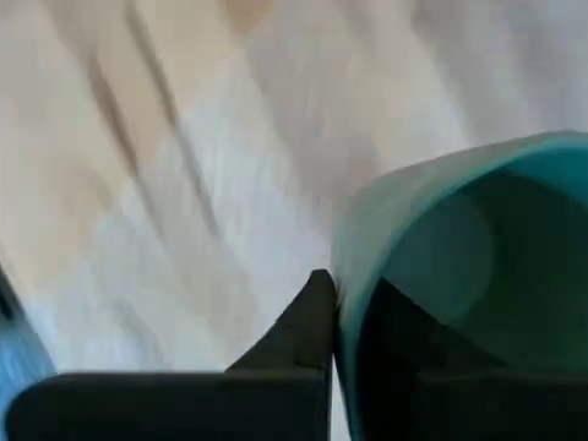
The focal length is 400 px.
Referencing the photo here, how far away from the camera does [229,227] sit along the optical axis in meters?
0.226

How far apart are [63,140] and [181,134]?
0.069 meters

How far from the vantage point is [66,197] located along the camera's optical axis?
233 millimetres

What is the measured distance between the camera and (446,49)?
0.667 ft

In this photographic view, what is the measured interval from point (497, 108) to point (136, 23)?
0.198 metres

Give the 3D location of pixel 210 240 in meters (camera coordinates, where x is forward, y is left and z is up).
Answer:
(0.228, 0.047, -0.012)

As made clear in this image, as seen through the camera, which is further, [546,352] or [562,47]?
[562,47]

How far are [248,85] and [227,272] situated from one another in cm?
10.5

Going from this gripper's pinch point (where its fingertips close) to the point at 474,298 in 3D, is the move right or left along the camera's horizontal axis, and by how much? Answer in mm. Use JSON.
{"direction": "right", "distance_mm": 53}

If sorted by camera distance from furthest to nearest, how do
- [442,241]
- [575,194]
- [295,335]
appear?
[442,241]
[575,194]
[295,335]

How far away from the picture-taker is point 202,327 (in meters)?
0.236

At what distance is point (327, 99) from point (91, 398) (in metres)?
0.198

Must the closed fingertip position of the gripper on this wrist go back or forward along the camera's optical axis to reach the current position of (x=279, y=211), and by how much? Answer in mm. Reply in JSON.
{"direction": "forward", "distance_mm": 114}

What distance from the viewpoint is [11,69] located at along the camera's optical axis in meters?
0.226

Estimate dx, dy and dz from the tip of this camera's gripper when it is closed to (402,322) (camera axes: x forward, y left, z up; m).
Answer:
(-0.038, -0.004, 0.001)

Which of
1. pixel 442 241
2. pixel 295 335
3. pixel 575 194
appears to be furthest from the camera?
pixel 442 241

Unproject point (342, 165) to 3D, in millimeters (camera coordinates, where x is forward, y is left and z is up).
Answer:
(216, -27, 30)

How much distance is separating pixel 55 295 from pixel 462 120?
255 millimetres

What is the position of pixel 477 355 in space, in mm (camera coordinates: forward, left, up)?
(59, -28, -21)

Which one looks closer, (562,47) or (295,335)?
(295,335)

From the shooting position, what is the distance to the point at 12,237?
0.787ft

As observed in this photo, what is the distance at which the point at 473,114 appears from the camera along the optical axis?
8.12 inches

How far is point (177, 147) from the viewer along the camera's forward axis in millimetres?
223

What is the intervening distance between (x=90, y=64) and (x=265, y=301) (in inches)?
6.42

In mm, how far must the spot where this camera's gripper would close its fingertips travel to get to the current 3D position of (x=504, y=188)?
66

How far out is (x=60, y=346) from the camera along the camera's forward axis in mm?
247

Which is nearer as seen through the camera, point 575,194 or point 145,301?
point 575,194
